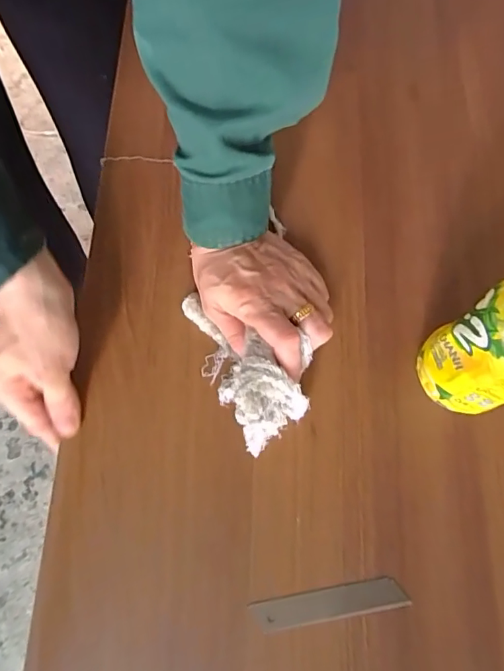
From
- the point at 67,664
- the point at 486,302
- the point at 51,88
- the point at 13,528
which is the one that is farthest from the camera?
the point at 13,528

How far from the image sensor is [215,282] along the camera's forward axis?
0.328m

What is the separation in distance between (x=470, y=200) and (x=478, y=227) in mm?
29

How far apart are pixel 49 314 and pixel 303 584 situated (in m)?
0.241

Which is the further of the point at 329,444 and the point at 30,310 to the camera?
the point at 329,444

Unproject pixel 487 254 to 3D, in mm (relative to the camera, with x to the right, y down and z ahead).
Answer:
(193, -66, 386)

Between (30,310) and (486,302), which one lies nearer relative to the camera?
(486,302)

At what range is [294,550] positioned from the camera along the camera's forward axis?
12.49 inches

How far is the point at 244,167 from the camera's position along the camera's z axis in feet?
0.973

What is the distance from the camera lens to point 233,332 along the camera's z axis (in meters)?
0.338

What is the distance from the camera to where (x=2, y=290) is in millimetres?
291

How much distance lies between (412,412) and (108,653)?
10.09 inches

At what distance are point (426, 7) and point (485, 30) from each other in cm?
6.4

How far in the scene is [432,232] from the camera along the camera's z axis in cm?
39.3

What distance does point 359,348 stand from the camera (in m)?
0.362

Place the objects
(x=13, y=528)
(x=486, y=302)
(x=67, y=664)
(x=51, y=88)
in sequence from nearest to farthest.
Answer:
(x=486, y=302) < (x=67, y=664) < (x=51, y=88) < (x=13, y=528)

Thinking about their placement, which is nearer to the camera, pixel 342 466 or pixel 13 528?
pixel 342 466

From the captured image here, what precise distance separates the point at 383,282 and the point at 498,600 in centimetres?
23.5

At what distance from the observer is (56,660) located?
0.967 feet

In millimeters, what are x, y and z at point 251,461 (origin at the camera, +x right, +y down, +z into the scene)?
(0, 90, 335)

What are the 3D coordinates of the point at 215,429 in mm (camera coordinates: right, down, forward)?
(-26, 68, 340)

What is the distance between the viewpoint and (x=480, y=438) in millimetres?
341

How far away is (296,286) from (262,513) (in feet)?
0.522
